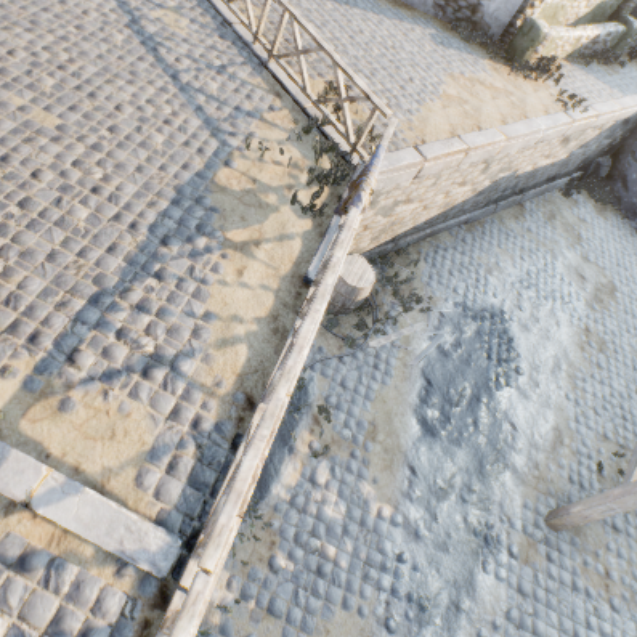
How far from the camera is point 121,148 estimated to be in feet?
24.0

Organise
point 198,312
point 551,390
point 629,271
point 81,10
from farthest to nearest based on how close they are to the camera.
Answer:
point 629,271 → point 551,390 → point 81,10 → point 198,312

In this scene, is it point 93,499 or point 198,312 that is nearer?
point 93,499

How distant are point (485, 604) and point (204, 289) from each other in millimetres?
7127

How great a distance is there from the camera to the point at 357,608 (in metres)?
8.64

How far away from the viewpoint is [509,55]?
46.4 feet

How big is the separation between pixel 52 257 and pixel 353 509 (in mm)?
6455

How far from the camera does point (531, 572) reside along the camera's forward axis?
10.1m

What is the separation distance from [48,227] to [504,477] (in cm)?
944

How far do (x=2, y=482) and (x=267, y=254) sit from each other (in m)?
4.13

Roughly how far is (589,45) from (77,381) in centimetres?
1834

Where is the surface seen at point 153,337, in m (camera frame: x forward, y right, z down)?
(5.98, -1.96, 0.20)

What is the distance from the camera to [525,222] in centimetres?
1612

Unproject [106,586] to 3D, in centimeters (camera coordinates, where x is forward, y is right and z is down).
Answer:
(468, -186, 228)

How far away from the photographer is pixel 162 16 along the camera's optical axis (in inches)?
376

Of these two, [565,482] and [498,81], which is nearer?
[565,482]

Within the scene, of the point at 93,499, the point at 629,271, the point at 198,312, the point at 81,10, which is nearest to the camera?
the point at 93,499

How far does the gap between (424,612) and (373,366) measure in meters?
4.21

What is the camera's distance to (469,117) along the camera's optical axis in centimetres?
1162

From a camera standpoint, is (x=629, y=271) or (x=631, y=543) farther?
(x=629, y=271)

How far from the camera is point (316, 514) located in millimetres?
9119

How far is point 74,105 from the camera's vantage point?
7414 millimetres

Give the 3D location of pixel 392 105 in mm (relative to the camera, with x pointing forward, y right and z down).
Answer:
(10750, 1580, -4664)
